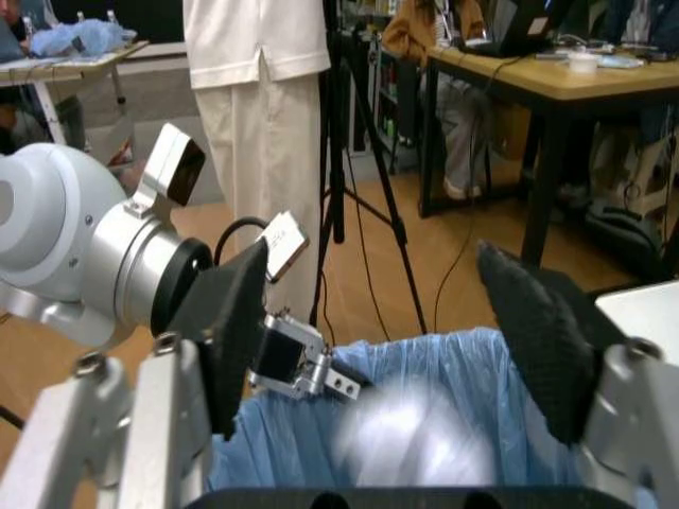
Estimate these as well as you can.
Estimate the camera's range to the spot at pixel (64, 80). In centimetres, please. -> It's roughly 174.1 cm from the lens.
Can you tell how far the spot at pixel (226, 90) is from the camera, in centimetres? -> It's 67.3 cm away.
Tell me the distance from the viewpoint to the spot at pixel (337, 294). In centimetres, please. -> I'd estimate 164.0 cm.
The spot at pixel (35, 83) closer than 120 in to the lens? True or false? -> True.
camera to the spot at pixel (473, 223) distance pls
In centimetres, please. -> About 207.2 cm.
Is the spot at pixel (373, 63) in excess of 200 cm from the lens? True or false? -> True.
